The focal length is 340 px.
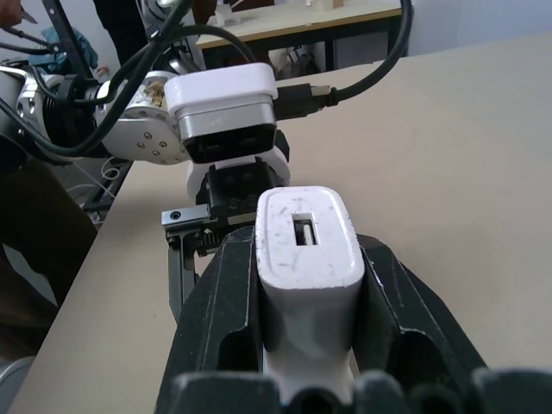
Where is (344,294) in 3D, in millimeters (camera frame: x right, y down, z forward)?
(14, 17, 67)

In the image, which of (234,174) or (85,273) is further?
(85,273)

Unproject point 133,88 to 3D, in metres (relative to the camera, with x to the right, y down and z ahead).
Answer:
(-0.066, -0.056, 0.160)

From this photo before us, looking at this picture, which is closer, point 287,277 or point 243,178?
point 287,277

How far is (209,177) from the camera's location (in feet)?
0.604

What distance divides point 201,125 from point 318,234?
80mm

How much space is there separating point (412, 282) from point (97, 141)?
17.1 cm

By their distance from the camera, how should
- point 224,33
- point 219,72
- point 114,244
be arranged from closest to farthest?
1. point 219,72
2. point 224,33
3. point 114,244

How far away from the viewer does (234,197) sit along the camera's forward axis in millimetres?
177

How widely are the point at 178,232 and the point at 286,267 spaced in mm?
117

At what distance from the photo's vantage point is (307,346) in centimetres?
7.5

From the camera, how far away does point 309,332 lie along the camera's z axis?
7.3 centimetres

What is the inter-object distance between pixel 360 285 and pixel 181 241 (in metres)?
0.119

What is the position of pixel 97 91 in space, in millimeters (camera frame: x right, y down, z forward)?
(-125, -82, 242)

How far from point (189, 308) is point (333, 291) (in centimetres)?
2.7

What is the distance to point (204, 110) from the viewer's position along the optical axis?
13.5 centimetres

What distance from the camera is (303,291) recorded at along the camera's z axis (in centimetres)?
6.5

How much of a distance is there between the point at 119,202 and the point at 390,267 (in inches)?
12.91

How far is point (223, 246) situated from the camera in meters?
0.078

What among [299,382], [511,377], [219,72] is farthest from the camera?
[219,72]

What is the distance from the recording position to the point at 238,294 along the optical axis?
6.3cm

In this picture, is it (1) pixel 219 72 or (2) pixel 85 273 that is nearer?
(1) pixel 219 72

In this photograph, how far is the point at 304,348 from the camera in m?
0.076
